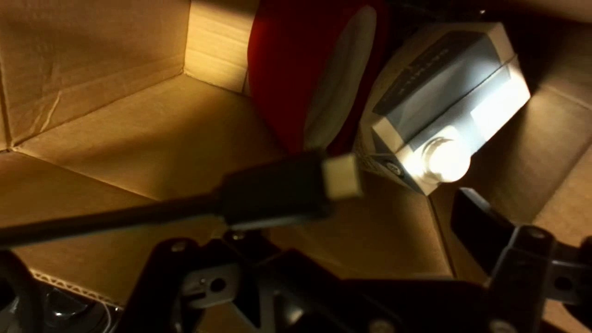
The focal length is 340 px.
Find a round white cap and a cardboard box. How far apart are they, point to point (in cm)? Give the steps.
Round white cap: pixel (447, 155), depth ≈ 19.8 cm
Cardboard box: pixel (130, 123), depth ≈ 28.5 cm
Gap across the image ≈ 23.0 cm
Depth gap = 28.5 - 19.8 = 8.7 cm
Distance = √(gap across the image² + depth gap²) = √(23.0² + 8.7²) = 24.6 cm
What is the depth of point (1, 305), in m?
0.423
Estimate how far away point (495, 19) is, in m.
0.279
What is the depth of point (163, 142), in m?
0.276
